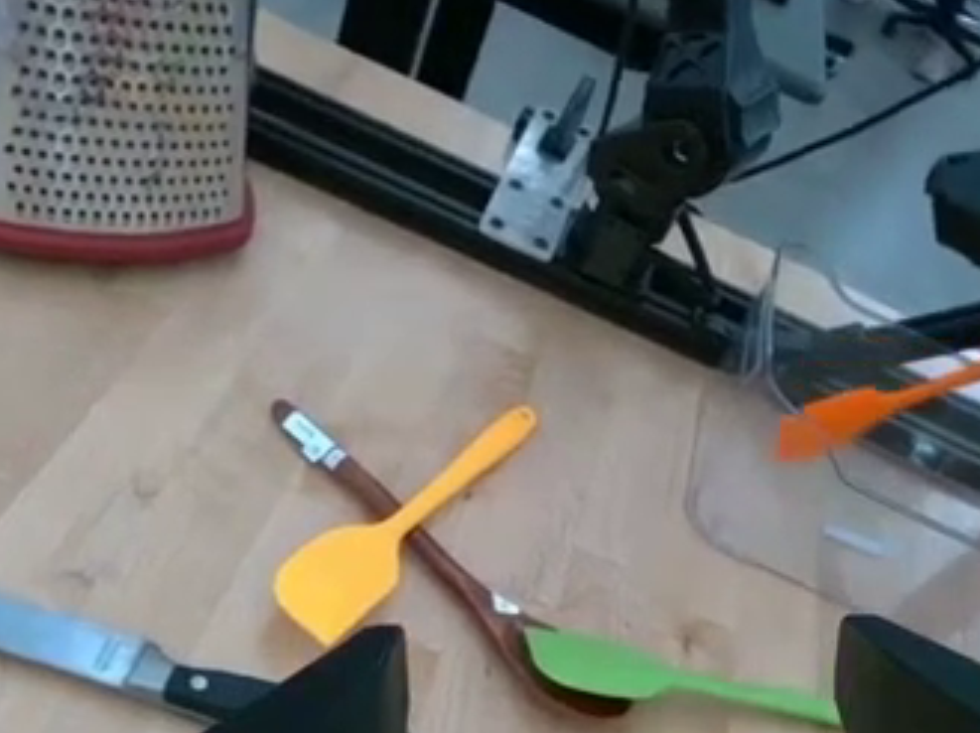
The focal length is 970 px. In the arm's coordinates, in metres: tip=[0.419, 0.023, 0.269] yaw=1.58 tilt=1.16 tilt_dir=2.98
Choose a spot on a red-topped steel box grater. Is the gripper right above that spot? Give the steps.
Red-topped steel box grater: at (105, 87)
Where the gripper would land: below the image
Offset right in the image ≈ -0.158 m
Offset up in the image ≈ 0.370 m
Image right, in the arm's axes = (cos(yaw), sin(yaw)) = (cos(1.58), sin(1.58)) = (-0.009, 1.000)
Image up, in the arm's axes = (-sin(yaw), cos(yaw)) = (-1.000, -0.009)
Move = offset right × image right + offset up × image up = -0.158 × (-0.009, 1.000) + 0.370 × (-1.000, -0.009) = (-0.369, -0.161) m
Target = tip + move = (0.419, 0.023) + (-0.369, -0.161) = (0.050, -0.138) m
Distance to move = √((-0.369)² + (-0.161)²) = 0.403 m
Lined up (within 0.02 m)? 0.403 ≥ 0.02, so no
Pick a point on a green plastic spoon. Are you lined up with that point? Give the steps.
Green plastic spoon: at (683, 677)
Where the gripper would land: below the image
Offset right in the image ≈ 0.160 m
Offset up in the image ≈ 0.186 m
Image right, in the arm's axes = (cos(yaw), sin(yaw)) = (cos(1.58), sin(1.58)) = (-0.009, 1.000)
Image up, in the arm's axes = (-sin(yaw), cos(yaw)) = (-1.000, -0.009)
Move = offset right × image right + offset up × image up = 0.160 × (-0.009, 1.000) + 0.186 × (-1.000, -0.009) = (-0.187, 0.158) m
Target = tip + move = (0.419, 0.023) + (-0.187, 0.158) = (0.232, 0.181) m
Distance to move = √((-0.187)² + 0.158²) = 0.245 m
Lined up (within 0.02 m)? 0.245 ≥ 0.02, so no
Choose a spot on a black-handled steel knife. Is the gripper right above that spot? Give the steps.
Black-handled steel knife: at (16, 630)
Where the gripper would land: below the image
Offset right in the image ≈ -0.115 m
Offset up in the image ≈ 0.146 m
Image right, in the arm's axes = (cos(yaw), sin(yaw)) = (cos(1.58), sin(1.58)) = (-0.009, 1.000)
Image up, in the arm's axes = (-sin(yaw), cos(yaw)) = (-1.000, -0.009)
Move = offset right × image right + offset up × image up = -0.115 × (-0.009, 1.000) + 0.146 × (-1.000, -0.009) = (-0.145, -0.116) m
Target = tip + move = (0.419, 0.023) + (-0.145, -0.116) = (0.274, -0.093) m
Distance to move = √((-0.145)² + (-0.116)²) = 0.186 m
Lined up (within 0.02 m)? 0.186 ≥ 0.02, so no
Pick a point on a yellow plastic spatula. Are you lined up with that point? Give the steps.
Yellow plastic spatula: at (403, 519)
Where the gripper would land: below the image
Offset right in the image ≈ 0.021 m
Offset up in the image ≈ 0.235 m
Image right, in the arm's axes = (cos(yaw), sin(yaw)) = (cos(1.58), sin(1.58)) = (-0.009, 1.000)
Image up, in the arm's axes = (-sin(yaw), cos(yaw)) = (-1.000, -0.009)
Move = offset right × image right + offset up × image up = 0.021 × (-0.009, 1.000) + 0.235 × (-1.000, -0.009) = (-0.235, 0.019) m
Target = tip + move = (0.419, 0.023) + (-0.235, 0.019) = (0.184, 0.042) m
Distance to move = √((-0.235)² + 0.019²) = 0.236 m
Lined up (within 0.02 m)? 0.236 ≥ 0.02, so no
